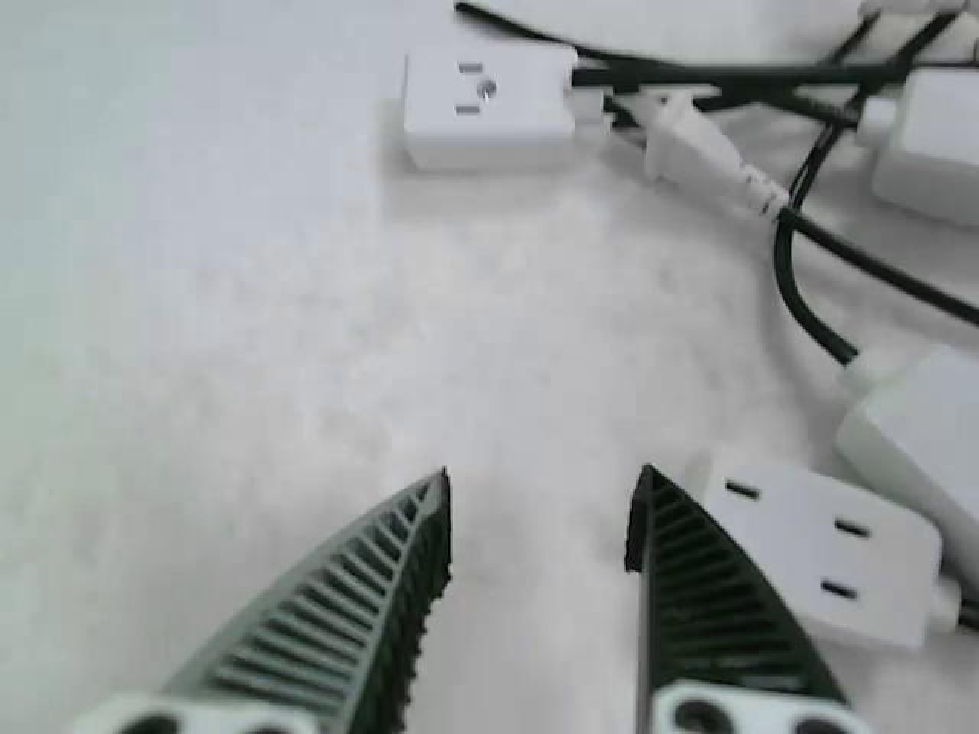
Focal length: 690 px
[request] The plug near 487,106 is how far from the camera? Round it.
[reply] In camera coordinates, the plug near 487,106 has a depth of 19 centimeters.
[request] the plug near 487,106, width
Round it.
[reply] Side to side, the width of the plug near 487,106 is about 3 centimeters.
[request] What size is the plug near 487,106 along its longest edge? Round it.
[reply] End to end, the plug near 487,106 spans about 6 centimeters.
